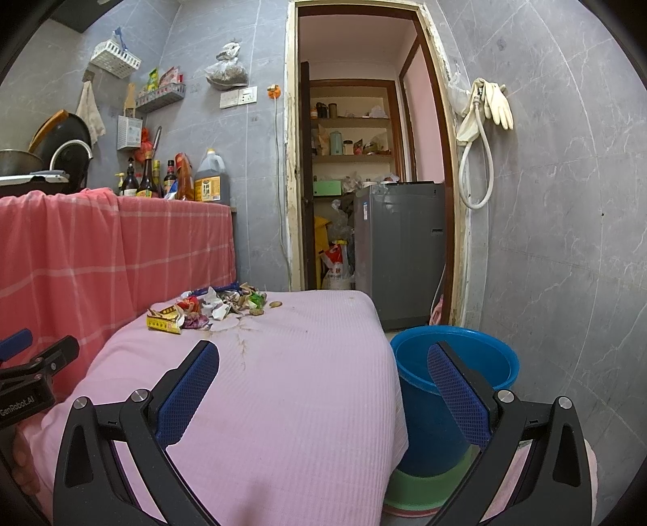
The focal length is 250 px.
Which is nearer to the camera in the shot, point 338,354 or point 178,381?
point 178,381

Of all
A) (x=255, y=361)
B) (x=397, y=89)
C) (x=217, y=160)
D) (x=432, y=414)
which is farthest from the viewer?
(x=397, y=89)

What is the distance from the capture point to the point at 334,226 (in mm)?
1949

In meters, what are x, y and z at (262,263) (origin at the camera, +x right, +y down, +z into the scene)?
(-0.233, -0.025, 0.976)

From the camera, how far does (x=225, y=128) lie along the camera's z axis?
0.873 m

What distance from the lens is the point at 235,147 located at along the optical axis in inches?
35.02

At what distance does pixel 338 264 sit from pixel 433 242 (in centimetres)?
77.1

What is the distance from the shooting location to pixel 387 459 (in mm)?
154

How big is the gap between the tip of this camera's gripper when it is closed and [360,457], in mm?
119

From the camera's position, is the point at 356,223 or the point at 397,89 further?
the point at 397,89

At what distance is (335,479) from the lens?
133mm

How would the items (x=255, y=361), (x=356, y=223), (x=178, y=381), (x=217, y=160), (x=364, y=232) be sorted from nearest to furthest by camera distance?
(x=178, y=381), (x=255, y=361), (x=217, y=160), (x=364, y=232), (x=356, y=223)

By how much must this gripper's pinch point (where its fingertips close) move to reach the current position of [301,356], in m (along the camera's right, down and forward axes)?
(-0.024, 0.067, 0.155)

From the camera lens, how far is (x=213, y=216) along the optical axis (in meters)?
0.729

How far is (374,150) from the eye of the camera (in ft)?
6.788

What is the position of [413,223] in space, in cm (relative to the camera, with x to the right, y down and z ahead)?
(50.5, -25.3, 128.5)

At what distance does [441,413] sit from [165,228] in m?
0.662

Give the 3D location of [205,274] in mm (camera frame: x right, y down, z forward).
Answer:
(-351, 16, 699)

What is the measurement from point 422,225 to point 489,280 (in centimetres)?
51.2

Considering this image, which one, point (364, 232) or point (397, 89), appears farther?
point (397, 89)

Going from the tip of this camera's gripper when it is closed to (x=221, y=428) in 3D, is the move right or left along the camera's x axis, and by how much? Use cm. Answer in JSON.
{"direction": "left", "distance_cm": 8.7}

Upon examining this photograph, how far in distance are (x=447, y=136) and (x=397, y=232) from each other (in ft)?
1.915

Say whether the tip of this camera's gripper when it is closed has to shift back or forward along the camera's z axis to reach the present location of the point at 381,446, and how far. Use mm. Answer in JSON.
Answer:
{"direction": "forward", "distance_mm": 38}

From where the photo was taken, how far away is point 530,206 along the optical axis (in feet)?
1.948

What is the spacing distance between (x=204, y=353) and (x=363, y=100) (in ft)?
8.618

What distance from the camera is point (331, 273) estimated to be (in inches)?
74.32

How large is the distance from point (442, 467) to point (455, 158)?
1.083m
